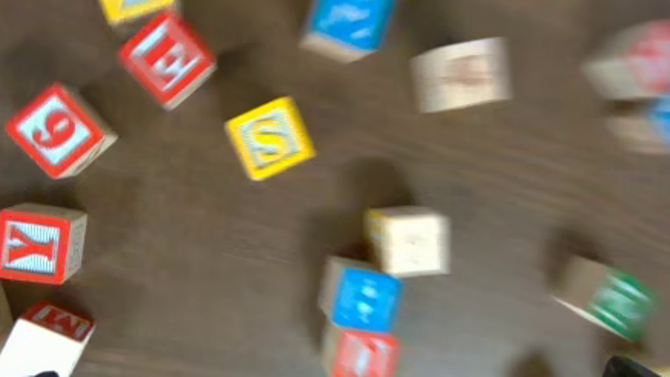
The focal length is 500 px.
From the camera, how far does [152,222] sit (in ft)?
0.835

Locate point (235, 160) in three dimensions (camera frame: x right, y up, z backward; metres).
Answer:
(-0.052, 0.015, -0.261)

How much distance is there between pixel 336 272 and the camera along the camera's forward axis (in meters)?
0.256

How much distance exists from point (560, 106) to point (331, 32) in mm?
150

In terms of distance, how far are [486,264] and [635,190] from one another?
108 millimetres

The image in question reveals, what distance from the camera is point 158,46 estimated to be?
8.67 inches

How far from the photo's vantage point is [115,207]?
0.250 m

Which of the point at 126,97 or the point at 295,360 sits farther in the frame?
the point at 295,360

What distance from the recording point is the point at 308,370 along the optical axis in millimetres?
278

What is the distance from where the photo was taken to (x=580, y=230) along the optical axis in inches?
12.14

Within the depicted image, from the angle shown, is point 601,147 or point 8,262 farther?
point 601,147

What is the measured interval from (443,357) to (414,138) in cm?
13.2

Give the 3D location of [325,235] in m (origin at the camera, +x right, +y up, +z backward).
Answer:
(-0.005, -0.026, -0.274)

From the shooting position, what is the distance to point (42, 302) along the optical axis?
0.793 ft

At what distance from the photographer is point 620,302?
0.281 m

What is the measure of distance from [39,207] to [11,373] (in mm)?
77

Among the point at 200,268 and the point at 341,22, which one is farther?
the point at 200,268

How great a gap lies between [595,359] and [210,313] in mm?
246

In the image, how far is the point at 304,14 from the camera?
0.263 m

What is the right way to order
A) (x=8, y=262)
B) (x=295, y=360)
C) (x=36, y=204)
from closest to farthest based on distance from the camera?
1. (x=8, y=262)
2. (x=36, y=204)
3. (x=295, y=360)

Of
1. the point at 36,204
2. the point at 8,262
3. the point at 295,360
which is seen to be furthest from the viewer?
the point at 295,360

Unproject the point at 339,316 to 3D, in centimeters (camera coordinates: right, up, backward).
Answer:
(0.2, -6.5, -24.7)

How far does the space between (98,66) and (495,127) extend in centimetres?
21.5
